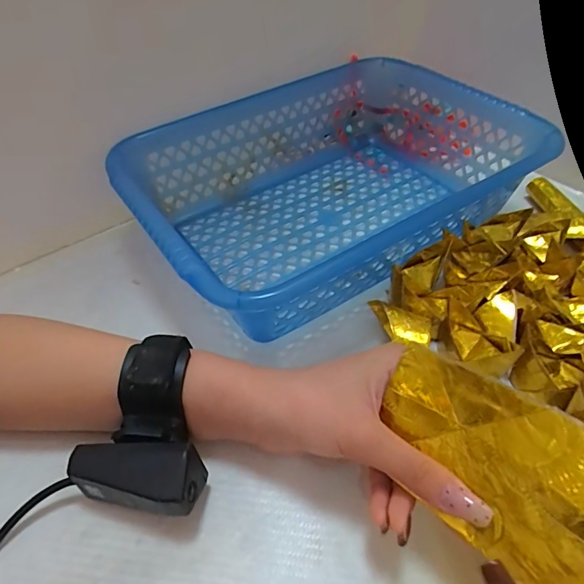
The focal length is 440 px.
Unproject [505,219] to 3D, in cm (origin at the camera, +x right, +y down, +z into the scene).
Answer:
(18.6, -6.3, 38.0)

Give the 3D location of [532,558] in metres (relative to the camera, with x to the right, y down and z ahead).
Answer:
(0.094, 0.105, 0.171)

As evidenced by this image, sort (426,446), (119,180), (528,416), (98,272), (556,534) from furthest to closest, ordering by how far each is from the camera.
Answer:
(98,272), (119,180), (426,446), (528,416), (556,534)

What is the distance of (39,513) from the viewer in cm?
25.2

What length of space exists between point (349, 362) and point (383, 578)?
0.366 ft

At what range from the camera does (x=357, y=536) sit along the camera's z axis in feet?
0.789

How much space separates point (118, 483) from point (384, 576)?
0.483ft

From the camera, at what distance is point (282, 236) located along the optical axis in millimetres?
406

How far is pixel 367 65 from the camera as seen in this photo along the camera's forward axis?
1.540 feet

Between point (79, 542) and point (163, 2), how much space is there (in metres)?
0.381

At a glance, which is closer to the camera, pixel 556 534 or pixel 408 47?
pixel 556 534

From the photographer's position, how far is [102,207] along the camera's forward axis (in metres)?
0.402

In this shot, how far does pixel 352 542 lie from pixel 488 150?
35.3cm

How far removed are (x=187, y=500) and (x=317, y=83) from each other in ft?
1.317

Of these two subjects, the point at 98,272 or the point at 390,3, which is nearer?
the point at 98,272

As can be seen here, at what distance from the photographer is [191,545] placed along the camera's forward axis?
0.239 metres

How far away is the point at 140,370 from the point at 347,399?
11.2cm

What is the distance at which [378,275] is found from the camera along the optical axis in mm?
339

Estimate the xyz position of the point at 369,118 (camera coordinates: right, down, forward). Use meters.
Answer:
(0.091, -0.203, 0.511)

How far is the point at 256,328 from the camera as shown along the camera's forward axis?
301 mm

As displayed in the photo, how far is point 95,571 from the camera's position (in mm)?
231

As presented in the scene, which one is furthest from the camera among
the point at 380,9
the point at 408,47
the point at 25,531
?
the point at 408,47

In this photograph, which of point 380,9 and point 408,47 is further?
point 408,47
